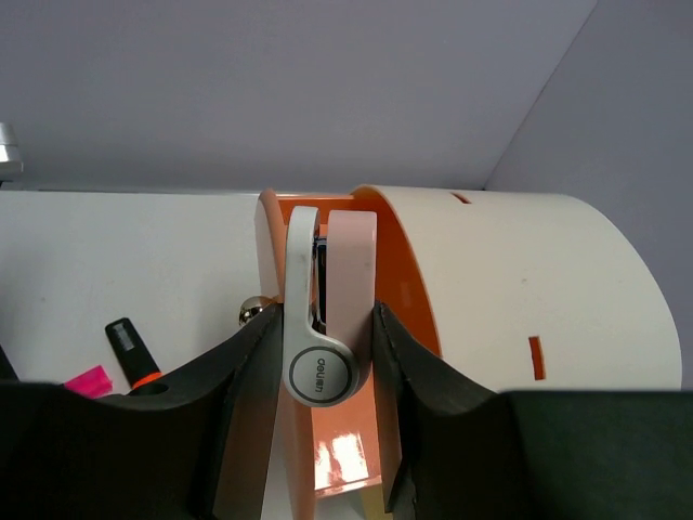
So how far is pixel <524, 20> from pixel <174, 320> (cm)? The distance is about 53.5 cm.
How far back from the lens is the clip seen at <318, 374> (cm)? That's 13.4 cm.
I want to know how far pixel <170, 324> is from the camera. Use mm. About 442 mm.
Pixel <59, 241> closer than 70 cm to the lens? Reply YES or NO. YES
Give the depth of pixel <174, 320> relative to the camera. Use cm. Approximately 44.6 cm.
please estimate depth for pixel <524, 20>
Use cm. 50.7 cm or so.
